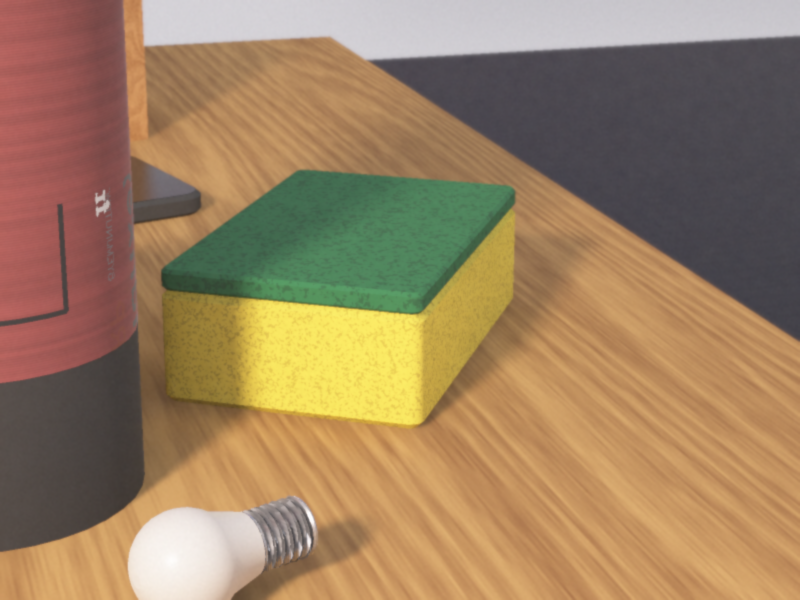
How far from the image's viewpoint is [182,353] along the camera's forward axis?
46.8 centimetres

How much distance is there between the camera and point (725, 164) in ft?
13.51

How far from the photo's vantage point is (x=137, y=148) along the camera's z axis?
745 mm

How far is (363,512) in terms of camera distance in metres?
0.41

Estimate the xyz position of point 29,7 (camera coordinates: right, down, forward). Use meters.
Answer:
(-0.076, -0.060, 0.359)

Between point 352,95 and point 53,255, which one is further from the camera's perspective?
point 352,95

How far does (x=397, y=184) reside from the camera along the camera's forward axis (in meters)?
0.55

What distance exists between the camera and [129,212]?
1.318ft

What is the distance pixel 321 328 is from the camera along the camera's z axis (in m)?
0.46

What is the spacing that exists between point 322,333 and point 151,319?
0.10 m

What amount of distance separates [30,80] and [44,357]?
61 mm

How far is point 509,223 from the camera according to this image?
21.19 inches

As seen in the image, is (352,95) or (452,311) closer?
(452,311)

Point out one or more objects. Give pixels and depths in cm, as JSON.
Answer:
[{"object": "bulb", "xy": [217, 549], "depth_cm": 35.3}]

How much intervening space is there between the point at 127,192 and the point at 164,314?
0.07 m

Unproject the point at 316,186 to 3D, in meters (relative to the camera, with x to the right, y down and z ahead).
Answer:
(-0.026, -0.035, 0.543)

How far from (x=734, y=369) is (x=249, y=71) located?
457 mm

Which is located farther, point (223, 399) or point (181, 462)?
point (223, 399)
